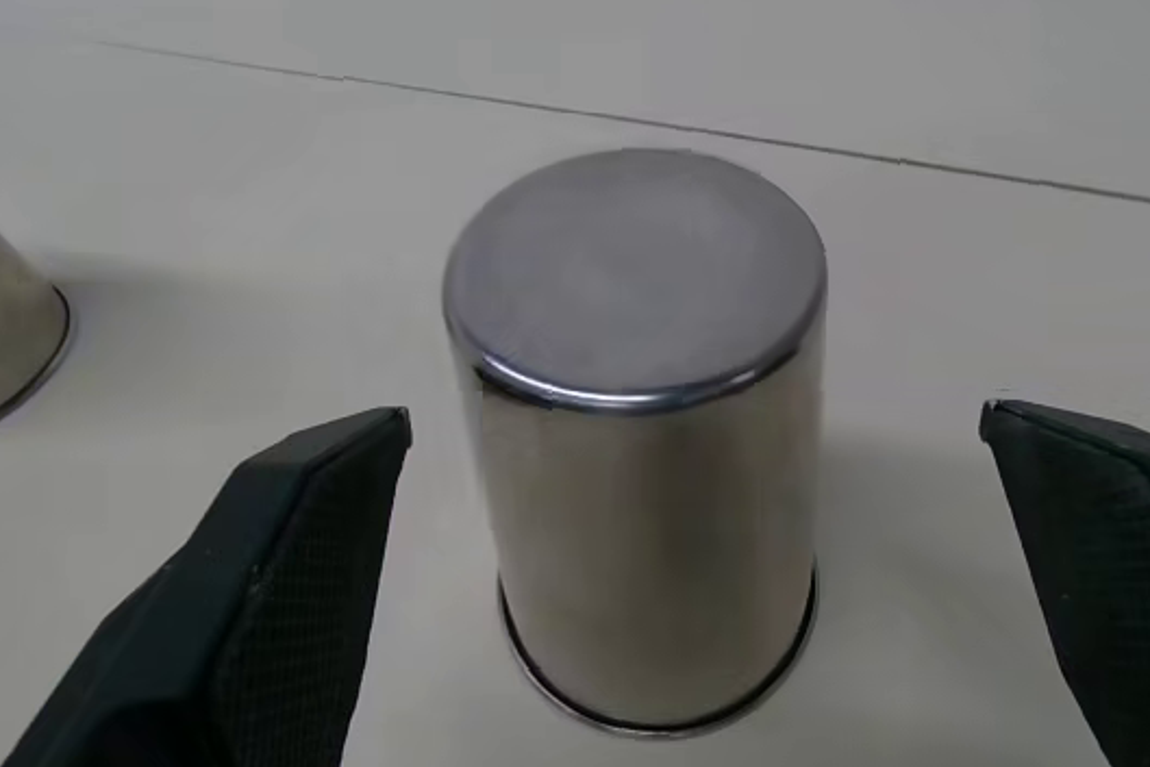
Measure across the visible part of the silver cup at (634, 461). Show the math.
True size ≈ 9.1 cm
Edge pixels: (634, 151), (634, 733)
Apparent size = 733 - 151 = 582 px
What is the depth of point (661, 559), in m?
0.11
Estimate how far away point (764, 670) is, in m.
0.14
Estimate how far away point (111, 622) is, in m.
0.06
